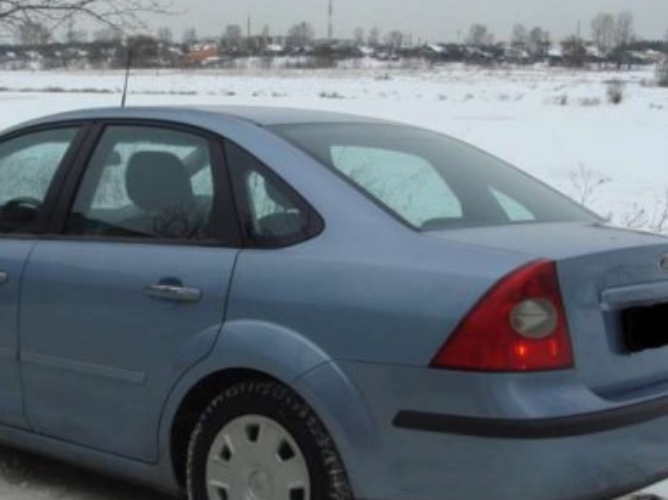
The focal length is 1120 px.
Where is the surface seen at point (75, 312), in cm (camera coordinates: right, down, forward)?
(-94, 23, 400)

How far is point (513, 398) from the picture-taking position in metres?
3.09

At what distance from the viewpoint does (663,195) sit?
14.8 meters

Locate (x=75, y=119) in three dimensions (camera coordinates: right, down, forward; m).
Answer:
(-1.03, -0.52, 4.44)

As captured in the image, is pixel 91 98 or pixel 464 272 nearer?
pixel 464 272

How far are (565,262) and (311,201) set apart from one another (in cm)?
84

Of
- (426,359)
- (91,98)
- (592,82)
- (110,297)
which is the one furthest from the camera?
(592,82)

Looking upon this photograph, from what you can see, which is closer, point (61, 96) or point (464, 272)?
point (464, 272)

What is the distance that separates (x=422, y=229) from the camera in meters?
3.48

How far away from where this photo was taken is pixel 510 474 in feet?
10.1

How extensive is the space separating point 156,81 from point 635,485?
195ft

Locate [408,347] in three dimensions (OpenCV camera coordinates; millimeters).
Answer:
(212, 277, 3179)

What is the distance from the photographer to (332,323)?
3.33 m

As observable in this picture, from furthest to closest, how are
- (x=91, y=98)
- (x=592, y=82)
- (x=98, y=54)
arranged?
(x=592, y=82) > (x=91, y=98) > (x=98, y=54)

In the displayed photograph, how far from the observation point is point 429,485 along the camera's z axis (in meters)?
3.19

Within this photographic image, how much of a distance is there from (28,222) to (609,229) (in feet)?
7.20

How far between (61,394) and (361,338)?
54.6 inches

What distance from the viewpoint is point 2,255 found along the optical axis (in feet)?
14.2

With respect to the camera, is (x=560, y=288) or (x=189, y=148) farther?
(x=189, y=148)

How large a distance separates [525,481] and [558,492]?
11cm

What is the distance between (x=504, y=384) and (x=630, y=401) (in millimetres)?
470

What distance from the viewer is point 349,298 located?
130 inches

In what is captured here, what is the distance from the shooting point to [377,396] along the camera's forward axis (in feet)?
10.6
